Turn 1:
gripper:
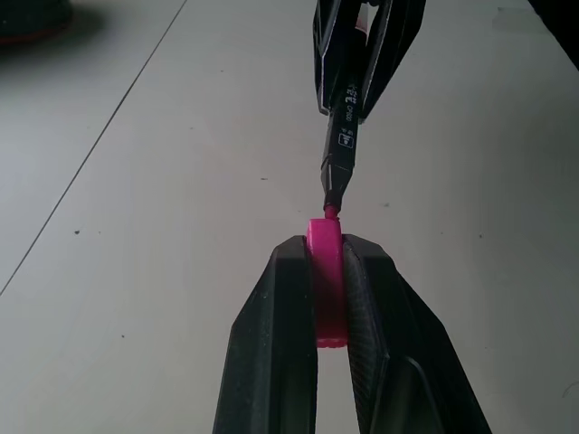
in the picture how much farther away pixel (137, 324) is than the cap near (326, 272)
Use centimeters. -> Approximately 7.5 cm
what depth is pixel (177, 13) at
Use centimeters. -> Approximately 33.3 cm
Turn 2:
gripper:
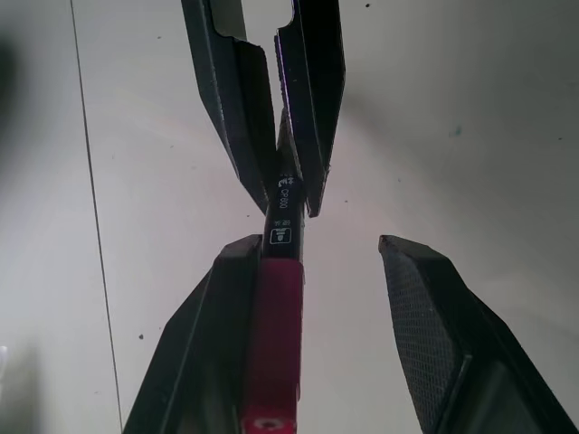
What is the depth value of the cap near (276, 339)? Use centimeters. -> Approximately 6.9 cm
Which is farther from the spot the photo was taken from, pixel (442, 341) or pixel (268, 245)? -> Pixel (268, 245)
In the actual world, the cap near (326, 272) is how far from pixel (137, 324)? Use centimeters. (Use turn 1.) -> Approximately 11.5 cm
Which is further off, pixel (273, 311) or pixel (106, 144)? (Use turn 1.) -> Pixel (106, 144)
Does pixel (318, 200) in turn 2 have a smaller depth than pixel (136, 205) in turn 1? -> Yes
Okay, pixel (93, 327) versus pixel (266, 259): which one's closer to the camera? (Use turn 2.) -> Pixel (266, 259)
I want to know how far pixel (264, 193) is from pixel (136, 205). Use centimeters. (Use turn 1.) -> Approximately 7.4 cm
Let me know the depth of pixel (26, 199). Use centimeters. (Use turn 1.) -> Approximately 20.2 cm
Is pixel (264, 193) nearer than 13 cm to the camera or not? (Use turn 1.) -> No
